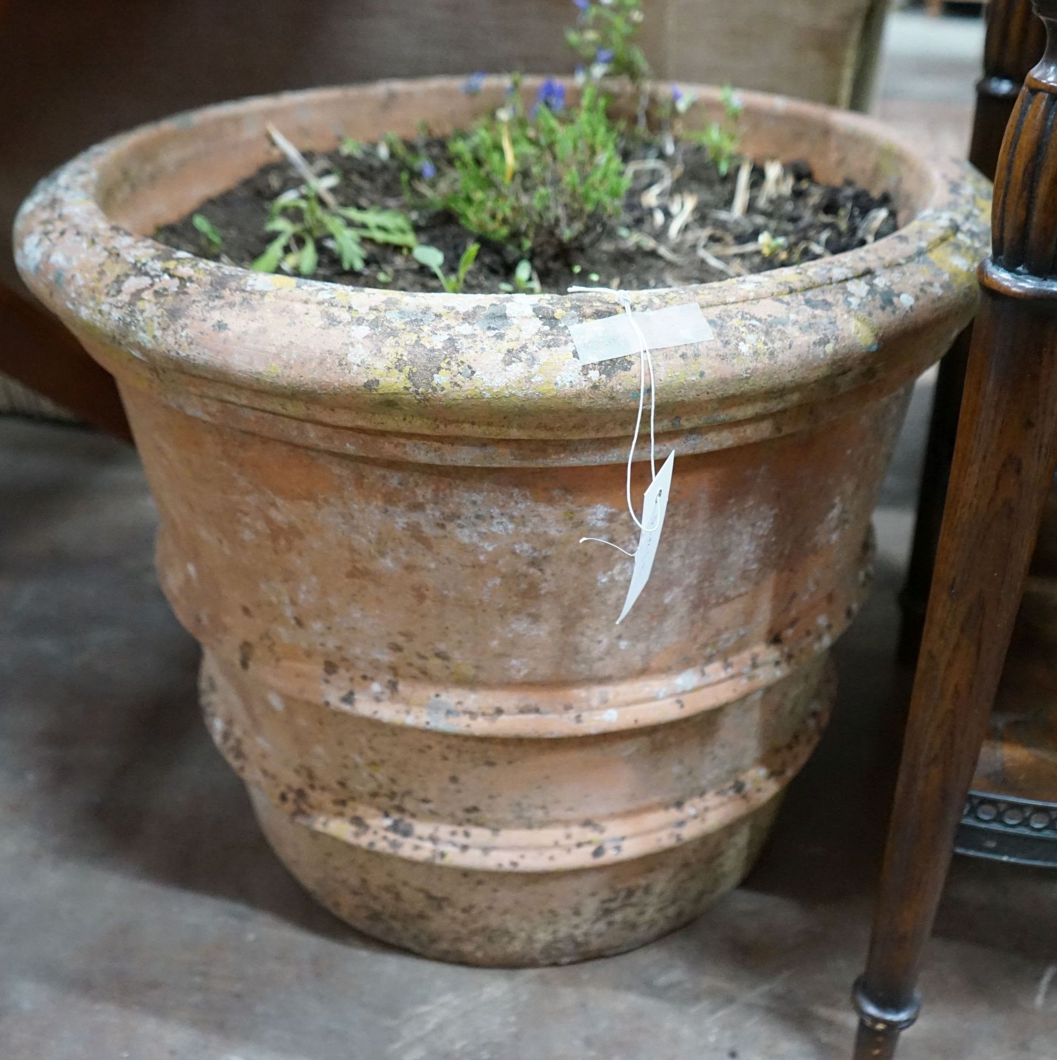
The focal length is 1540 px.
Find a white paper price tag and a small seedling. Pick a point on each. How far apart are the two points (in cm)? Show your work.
White paper price tag: pixel (649, 531), depth ≈ 72.1 cm
Small seedling: pixel (328, 228), depth ≈ 90.4 cm
Offset in the image plane ≈ 24.9 cm
Depth offset = 90.4 − 72.1 = 18.3 cm
Total distance = √(offset in the image plane² + depth offset²) = √(24.9² + 18.3²) = 30.9 cm
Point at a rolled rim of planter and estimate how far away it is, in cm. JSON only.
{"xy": [490, 337], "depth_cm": 67.6}
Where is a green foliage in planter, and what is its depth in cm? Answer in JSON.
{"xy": [537, 172], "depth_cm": 90.5}
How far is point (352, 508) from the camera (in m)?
0.735
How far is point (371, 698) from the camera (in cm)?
79.4
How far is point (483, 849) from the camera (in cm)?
84.3
